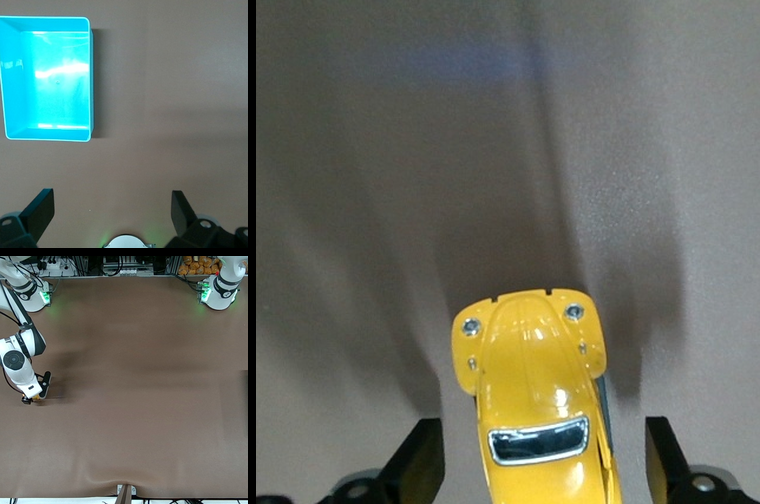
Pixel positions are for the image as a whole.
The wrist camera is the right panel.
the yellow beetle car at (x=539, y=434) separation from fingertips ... 1.1in
